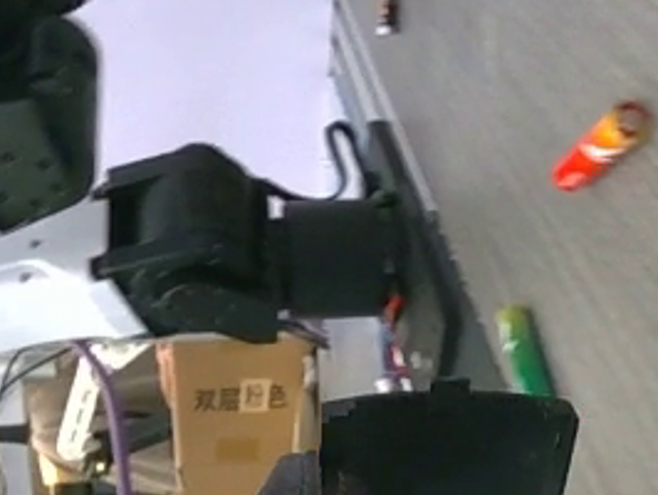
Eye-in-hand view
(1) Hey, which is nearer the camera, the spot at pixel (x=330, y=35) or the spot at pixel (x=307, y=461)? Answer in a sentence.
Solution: The spot at pixel (x=307, y=461) is in front.
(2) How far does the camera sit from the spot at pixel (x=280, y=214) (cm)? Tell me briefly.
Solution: 49.5cm, roughly.
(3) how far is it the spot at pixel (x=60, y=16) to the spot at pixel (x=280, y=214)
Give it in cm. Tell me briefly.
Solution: Somewhere around 15.7cm.
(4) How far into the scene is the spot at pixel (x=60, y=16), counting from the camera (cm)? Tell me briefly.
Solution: Roughly 37.8cm from the viewpoint.
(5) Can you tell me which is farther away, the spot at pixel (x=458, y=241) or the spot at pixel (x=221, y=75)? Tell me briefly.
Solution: Probably the spot at pixel (x=221, y=75).
